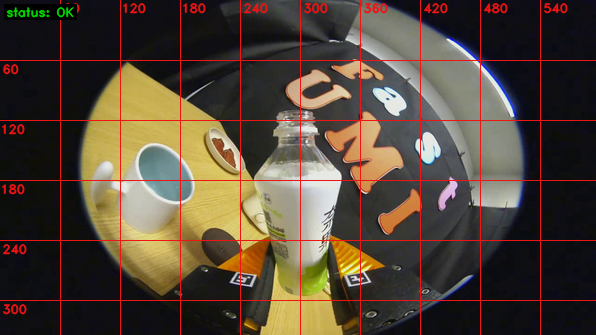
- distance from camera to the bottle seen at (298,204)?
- approx. 0.082 m
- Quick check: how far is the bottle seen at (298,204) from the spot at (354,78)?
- approx. 0.957 m
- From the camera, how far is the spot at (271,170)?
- approx. 0.087 m
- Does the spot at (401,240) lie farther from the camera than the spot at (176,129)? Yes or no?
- yes
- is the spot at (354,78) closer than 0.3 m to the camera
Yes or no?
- no
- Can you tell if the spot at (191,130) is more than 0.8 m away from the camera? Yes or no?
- no
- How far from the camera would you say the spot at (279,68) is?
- approx. 0.692 m
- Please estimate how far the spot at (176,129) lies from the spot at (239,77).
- approx. 0.638 m
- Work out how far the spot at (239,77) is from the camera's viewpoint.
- approx. 0.677 m
